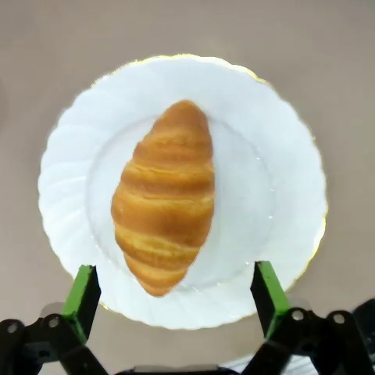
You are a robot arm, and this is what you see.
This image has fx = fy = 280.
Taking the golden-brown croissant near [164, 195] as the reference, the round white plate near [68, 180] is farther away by 3.6 cm.
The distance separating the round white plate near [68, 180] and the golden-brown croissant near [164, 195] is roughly 8.4 cm.
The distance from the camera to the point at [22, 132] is 20.1 cm.
